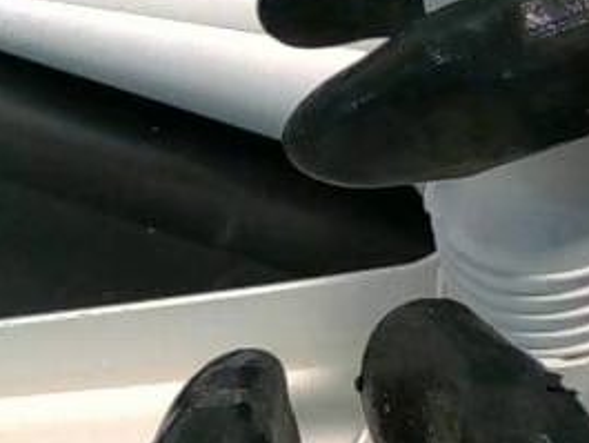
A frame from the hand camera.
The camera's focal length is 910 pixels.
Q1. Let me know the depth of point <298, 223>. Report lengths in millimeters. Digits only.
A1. 253

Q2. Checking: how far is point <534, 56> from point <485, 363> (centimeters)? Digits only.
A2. 6.0

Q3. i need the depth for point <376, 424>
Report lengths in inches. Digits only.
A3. 3.8

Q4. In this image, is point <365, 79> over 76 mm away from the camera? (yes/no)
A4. Yes

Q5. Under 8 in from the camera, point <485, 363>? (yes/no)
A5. Yes

